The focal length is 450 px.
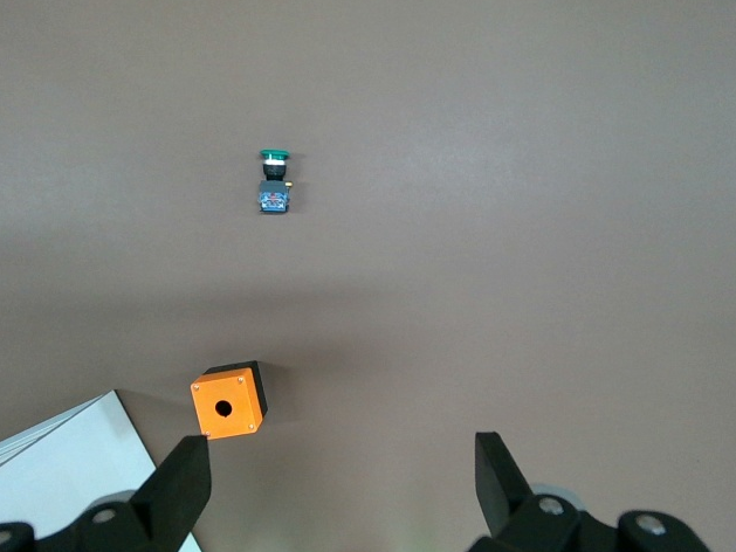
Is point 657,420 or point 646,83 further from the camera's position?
point 657,420

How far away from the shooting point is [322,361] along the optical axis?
0.64 metres

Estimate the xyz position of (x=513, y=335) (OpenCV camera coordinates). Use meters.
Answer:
(0.201, 0.082, 0.623)

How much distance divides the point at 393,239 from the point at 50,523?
0.49 metres

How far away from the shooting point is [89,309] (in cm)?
63.2

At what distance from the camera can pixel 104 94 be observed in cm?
59.1

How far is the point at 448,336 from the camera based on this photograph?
2.052 ft

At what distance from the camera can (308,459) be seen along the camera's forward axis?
0.66 metres

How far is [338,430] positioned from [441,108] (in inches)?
18.32

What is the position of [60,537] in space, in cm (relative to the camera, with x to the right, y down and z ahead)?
(-7.2, 6.1, 10.5)

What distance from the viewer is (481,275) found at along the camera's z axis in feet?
2.01

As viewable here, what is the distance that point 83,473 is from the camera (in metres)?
0.53

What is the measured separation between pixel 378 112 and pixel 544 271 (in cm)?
30.6

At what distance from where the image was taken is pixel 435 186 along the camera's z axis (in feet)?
1.96

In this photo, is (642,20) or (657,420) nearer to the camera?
(642,20)

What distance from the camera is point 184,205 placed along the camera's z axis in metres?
0.61

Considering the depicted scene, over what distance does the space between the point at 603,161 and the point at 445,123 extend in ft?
0.70

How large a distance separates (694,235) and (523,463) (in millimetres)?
393

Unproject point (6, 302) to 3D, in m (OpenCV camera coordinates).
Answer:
(-0.505, 0.037, 0.632)

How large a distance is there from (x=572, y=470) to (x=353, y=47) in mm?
660

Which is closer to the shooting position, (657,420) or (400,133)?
(400,133)
